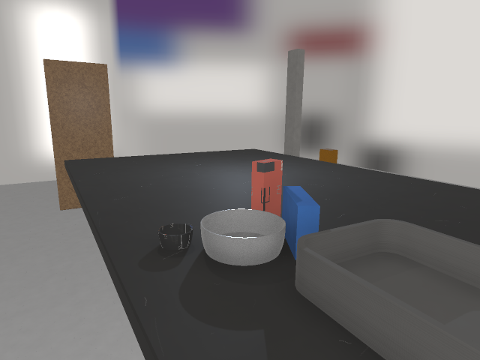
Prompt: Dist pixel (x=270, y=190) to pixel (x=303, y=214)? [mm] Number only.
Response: 126

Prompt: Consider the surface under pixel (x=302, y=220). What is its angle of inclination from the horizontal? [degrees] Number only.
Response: 90

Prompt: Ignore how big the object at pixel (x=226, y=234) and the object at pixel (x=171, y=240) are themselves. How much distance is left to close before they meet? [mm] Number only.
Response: 15

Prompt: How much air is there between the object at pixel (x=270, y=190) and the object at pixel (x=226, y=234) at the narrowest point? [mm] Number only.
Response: 17

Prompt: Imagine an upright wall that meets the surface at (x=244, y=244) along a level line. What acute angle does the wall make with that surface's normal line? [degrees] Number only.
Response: 88

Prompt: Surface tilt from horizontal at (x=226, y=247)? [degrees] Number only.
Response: 85

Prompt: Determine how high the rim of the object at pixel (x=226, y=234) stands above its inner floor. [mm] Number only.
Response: 38

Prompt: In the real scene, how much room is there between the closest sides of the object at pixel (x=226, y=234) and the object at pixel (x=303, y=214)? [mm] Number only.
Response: 8

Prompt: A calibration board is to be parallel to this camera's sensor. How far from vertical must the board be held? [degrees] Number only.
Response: 12

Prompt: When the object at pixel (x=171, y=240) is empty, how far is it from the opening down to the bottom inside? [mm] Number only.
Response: 19

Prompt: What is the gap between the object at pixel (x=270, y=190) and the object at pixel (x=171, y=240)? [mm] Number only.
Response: 113

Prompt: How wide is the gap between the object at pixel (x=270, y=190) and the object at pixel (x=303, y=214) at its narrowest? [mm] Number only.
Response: 20

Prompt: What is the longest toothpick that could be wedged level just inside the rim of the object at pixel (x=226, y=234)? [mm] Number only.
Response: 120

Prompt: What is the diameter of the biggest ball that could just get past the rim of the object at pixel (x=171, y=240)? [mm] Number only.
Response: 47

